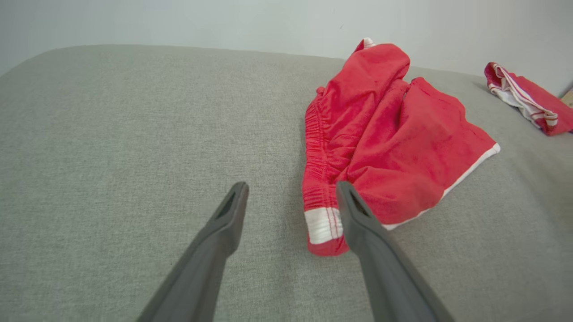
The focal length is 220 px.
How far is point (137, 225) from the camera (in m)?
0.147
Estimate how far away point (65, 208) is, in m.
0.147
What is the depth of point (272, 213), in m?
0.168
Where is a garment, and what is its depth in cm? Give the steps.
Location: (395, 142)
Endpoints: (314, 98), (419, 214)
Size in pixels = sqrt((419 - 314)**2 + (214 - 98)**2) = 156 px
True size ~ 13.5 cm
Depth = focal length * true size / size in pixels = 220 * 13.5 / 156 = 19.0 cm
